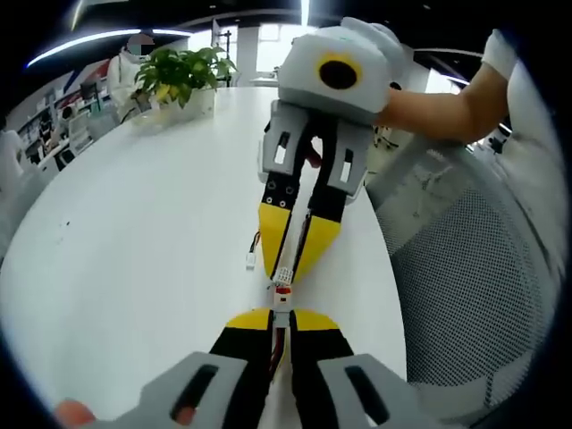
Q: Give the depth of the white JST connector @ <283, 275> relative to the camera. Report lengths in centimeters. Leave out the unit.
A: 12.1
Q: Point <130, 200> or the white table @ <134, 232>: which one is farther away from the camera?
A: point <130, 200>
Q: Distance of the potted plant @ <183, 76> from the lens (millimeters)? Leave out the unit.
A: 424
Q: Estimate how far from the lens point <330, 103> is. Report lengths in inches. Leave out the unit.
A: 4.2
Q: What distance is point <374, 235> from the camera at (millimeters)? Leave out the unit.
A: 246
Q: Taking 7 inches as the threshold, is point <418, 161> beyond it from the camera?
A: Yes.
